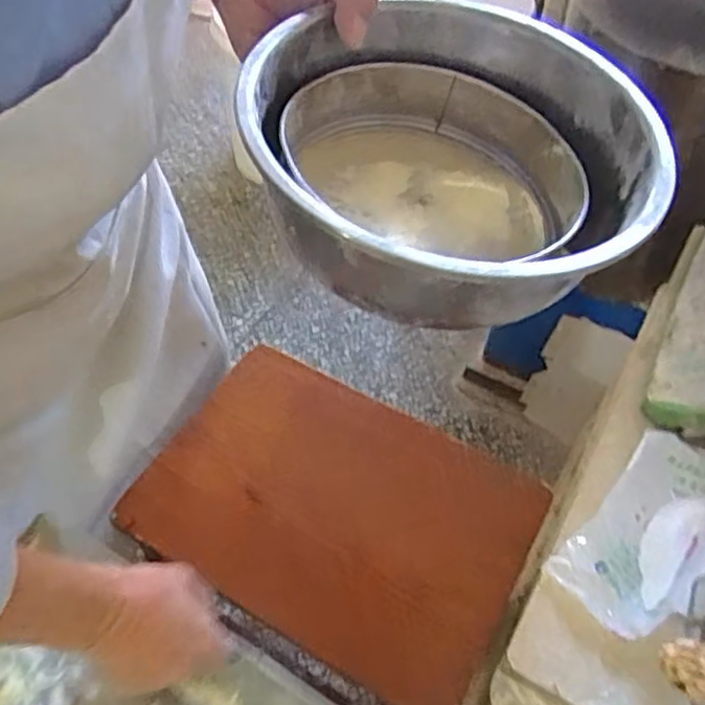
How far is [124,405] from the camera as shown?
652 millimetres

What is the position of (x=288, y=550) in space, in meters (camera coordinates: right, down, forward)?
(-0.060, 0.185, 0.657)

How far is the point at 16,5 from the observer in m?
0.20

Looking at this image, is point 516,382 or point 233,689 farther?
point 516,382

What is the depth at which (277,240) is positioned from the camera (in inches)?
62.29

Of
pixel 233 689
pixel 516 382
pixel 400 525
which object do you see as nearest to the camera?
pixel 233 689

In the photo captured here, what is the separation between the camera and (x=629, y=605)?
0.51 m

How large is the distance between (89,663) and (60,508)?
0.446 ft

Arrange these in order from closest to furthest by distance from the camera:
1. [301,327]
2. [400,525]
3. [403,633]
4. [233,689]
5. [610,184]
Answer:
[610,184], [233,689], [403,633], [400,525], [301,327]

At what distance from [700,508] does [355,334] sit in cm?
93.1

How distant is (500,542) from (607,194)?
39.0 cm

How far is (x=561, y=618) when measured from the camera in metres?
0.52

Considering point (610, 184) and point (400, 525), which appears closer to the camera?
point (610, 184)

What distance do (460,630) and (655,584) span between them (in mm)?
182

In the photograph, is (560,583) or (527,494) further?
(527,494)

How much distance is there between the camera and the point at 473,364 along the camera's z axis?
4.492ft

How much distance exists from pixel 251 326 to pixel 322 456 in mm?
755

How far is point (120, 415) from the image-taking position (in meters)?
0.65

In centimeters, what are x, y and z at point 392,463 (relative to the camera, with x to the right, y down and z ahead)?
(4.1, 11.5, 72.8)

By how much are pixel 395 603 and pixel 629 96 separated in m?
0.45

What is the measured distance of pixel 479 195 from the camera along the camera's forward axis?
442mm

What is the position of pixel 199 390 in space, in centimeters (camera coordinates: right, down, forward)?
(-17.1, 4.3, 78.3)

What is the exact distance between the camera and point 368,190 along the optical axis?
42.7 cm
